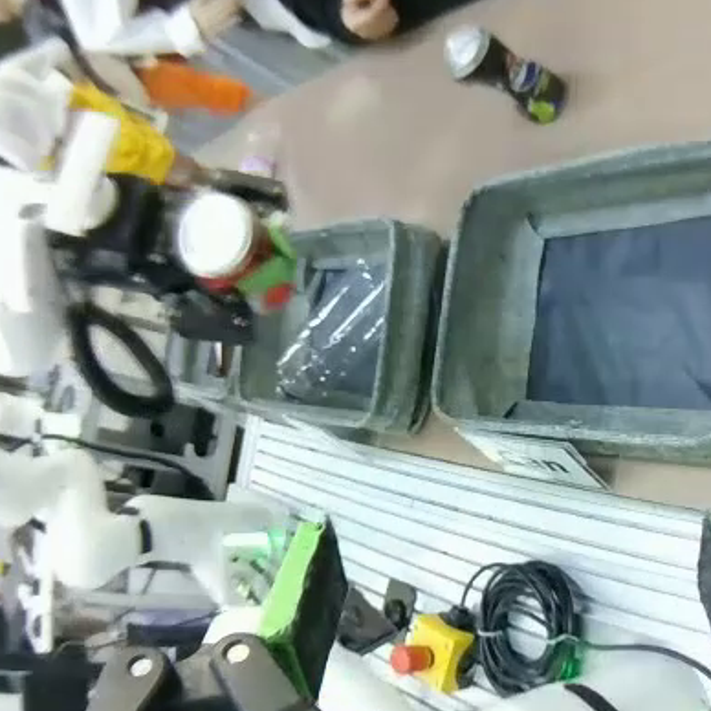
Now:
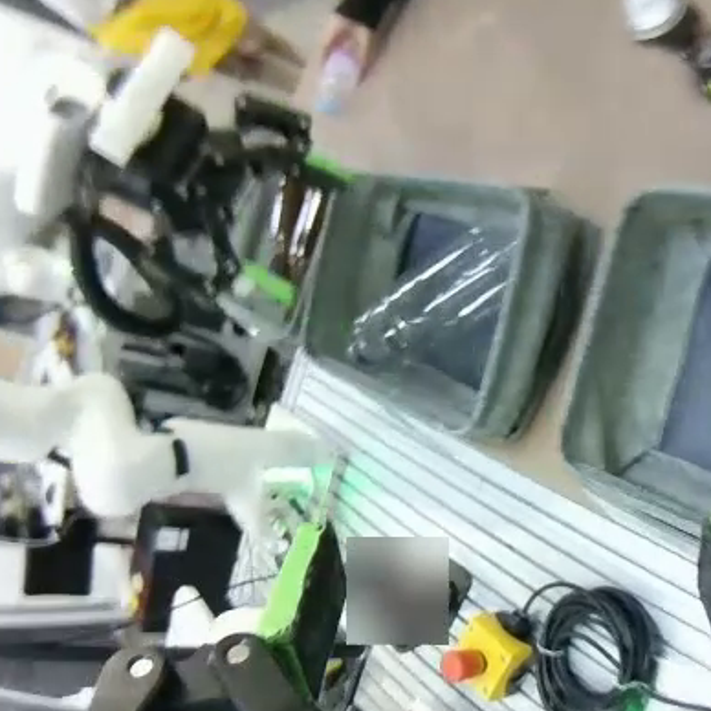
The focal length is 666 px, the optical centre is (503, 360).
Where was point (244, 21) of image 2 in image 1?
[172, 154]
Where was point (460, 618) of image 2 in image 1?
[410, 630]
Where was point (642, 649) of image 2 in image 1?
[566, 607]
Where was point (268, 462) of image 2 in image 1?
[227, 529]
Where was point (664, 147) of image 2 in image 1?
[504, 167]
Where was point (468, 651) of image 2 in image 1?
[415, 647]
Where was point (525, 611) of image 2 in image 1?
[462, 603]
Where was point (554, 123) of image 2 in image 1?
[421, 172]
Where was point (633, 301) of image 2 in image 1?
[486, 284]
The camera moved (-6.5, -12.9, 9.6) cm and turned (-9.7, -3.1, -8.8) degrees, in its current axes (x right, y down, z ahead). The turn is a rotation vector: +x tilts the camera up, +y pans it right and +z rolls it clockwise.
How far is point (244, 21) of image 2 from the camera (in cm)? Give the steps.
Match in image 1: (172, 154)
Lens distortion: too large to triangulate
Depth ~ 229.6 cm
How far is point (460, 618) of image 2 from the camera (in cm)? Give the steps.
Match in image 1: (410, 630)
Lens distortion: too large to triangulate
Depth ~ 80.3 cm
